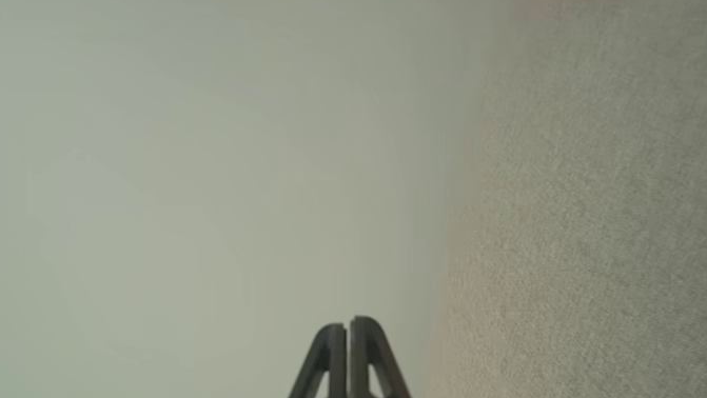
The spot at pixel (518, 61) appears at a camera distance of 32.0 cm.
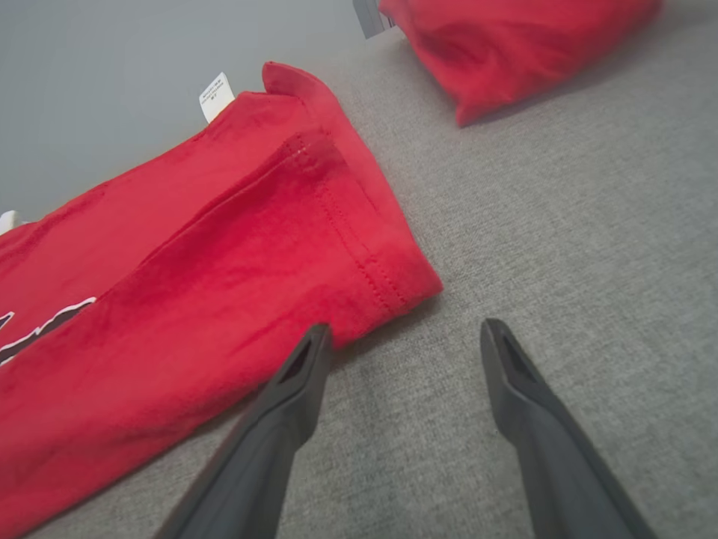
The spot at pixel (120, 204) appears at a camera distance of 26.1 cm.
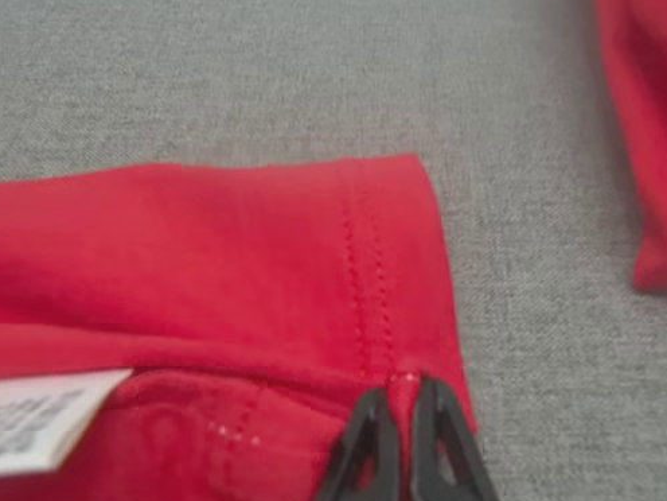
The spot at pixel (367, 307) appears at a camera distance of 11.8 cm.
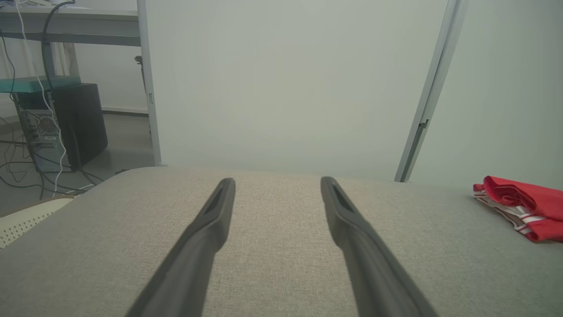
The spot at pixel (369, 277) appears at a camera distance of 5.9 cm.
